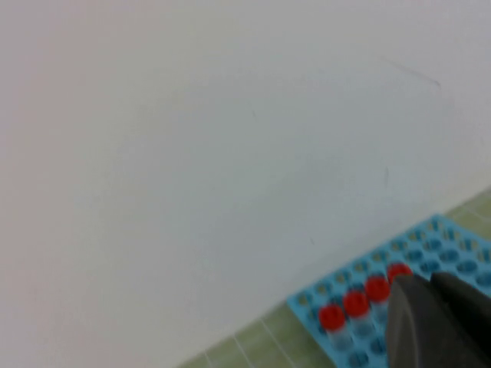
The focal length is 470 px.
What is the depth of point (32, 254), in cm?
56.8
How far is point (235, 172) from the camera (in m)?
0.609
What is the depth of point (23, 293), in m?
0.591
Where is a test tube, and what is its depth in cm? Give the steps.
Location: (331, 314)
Opposite edges: (326, 331), (345, 323)
Size in pixels = sqrt((345 - 326)^2 + (331 - 323)^2) = 21 px
Real size ≈ 2.6 cm
Distance = focal length * real size / size in pixels = 470 * 2.6 / 21 = 58.2 cm
